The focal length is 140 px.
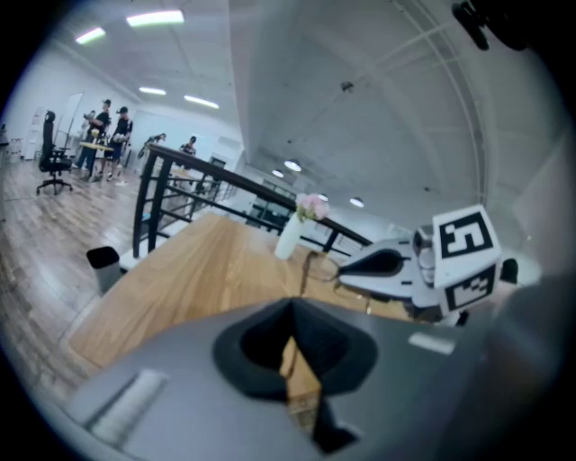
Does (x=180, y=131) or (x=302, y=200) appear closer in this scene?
(x=302, y=200)

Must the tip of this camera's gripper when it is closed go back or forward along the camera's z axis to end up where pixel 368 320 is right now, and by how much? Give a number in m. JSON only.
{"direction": "back", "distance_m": 0.052}

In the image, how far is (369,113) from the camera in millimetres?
2102

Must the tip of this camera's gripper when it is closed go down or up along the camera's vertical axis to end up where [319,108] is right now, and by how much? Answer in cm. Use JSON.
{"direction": "up", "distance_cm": 291.1}

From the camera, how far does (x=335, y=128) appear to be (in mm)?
2976

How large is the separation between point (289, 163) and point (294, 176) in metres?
2.50

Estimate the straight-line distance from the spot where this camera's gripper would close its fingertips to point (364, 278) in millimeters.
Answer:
100

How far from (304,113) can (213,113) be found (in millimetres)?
2909

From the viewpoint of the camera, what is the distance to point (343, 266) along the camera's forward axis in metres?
0.19

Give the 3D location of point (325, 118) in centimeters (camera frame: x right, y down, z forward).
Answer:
(89.7, -280.0, 275.9)

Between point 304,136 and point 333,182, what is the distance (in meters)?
2.80

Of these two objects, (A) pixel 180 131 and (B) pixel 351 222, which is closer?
(A) pixel 180 131

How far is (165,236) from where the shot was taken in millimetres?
810

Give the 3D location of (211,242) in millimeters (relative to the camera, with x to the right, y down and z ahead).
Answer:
(-262, 40, 418)

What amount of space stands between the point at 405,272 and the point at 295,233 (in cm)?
43.7

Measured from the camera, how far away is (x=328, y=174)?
5587mm

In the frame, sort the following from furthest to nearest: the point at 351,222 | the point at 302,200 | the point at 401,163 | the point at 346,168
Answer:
1. the point at 351,222
2. the point at 346,168
3. the point at 401,163
4. the point at 302,200

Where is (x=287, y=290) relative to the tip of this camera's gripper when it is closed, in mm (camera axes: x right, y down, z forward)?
(-13, 118, 260)

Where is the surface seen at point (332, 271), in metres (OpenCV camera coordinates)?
(0.233, 0.221, 0.698)

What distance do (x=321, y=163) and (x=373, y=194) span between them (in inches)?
104.34

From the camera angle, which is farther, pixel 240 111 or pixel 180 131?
pixel 180 131

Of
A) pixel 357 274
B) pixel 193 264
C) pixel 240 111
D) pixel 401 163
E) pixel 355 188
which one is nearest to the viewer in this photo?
pixel 357 274

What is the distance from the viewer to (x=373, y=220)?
5.84m

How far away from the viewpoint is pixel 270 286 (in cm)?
35.1

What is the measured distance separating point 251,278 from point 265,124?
14.457 ft

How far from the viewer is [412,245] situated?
0.14 metres

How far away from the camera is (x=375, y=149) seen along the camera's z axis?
305.7 centimetres
